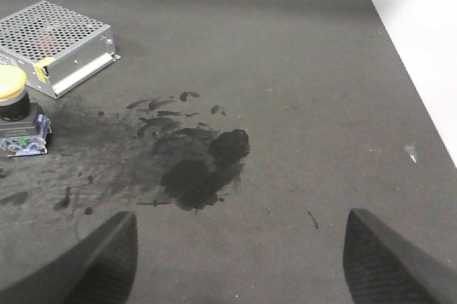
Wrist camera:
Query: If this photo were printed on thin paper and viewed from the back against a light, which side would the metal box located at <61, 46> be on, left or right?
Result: Right
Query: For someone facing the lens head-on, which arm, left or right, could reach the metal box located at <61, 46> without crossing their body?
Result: Right
